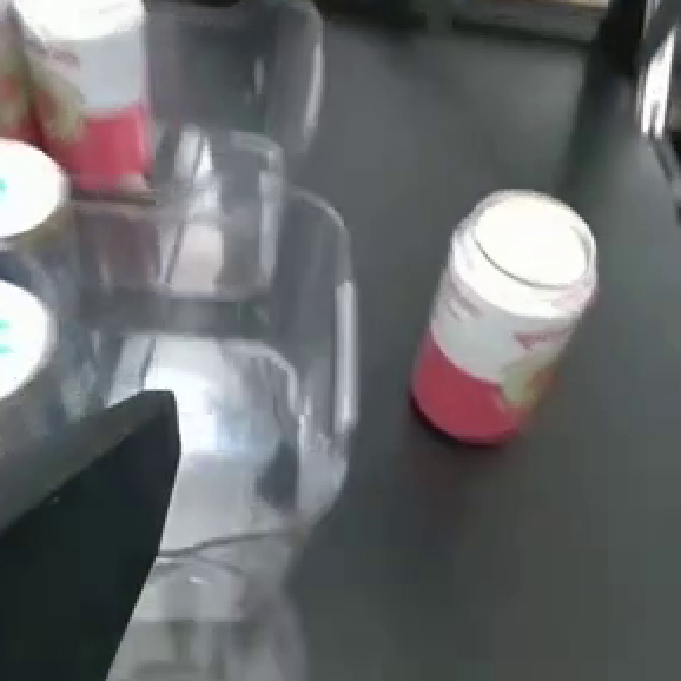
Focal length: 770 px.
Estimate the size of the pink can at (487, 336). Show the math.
Actual size: about 13.1 cm
Opposite edges: (440, 432), (556, 201)
Apparent size = sqrt((556 - 440)^2 + (432 - 201)^2) = 258 px
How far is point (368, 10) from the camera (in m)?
0.684
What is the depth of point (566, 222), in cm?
33.9
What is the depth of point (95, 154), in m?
0.449
